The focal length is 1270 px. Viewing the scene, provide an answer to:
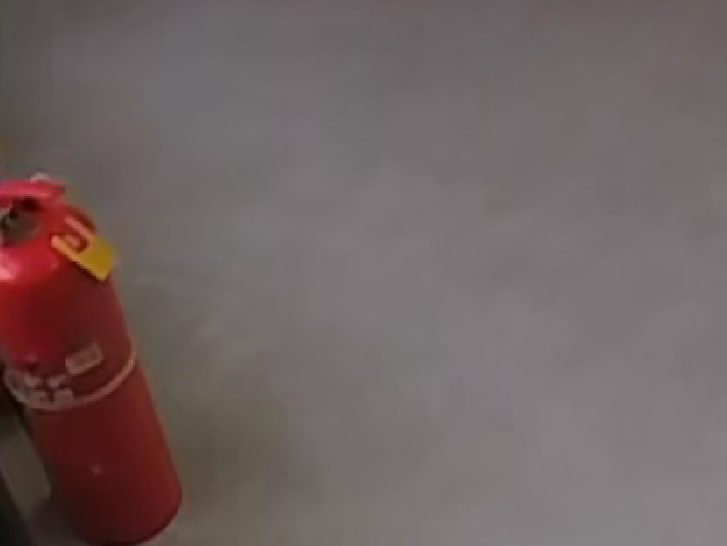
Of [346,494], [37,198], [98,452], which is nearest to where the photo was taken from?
[37,198]

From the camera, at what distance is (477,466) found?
1.468 meters

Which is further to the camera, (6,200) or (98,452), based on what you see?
(98,452)

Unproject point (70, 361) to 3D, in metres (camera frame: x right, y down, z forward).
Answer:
(-0.303, 0.092, 1.322)

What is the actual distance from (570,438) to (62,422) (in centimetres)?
60.2

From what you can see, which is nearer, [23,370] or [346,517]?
[23,370]

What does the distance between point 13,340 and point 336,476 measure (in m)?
0.474

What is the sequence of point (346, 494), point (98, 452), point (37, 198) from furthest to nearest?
point (346, 494) > point (98, 452) > point (37, 198)

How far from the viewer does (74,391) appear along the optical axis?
134.6cm

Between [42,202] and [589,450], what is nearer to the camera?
[42,202]

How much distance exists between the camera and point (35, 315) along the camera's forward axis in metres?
1.265

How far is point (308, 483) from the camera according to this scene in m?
1.581

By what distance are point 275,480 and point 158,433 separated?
0.562 feet

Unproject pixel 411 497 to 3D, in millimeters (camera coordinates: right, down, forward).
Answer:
(64, 298, 1671)

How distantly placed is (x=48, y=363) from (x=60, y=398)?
5.3 cm

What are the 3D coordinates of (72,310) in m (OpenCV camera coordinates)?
(-0.293, 0.038, 1.285)

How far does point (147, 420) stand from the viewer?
146.7 centimetres

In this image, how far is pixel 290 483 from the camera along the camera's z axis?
1.568 m

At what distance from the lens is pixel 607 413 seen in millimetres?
1616

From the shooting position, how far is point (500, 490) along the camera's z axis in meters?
1.478

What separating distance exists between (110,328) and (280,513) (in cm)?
37.5

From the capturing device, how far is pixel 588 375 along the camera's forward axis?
66.84 inches

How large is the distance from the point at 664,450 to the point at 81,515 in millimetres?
679
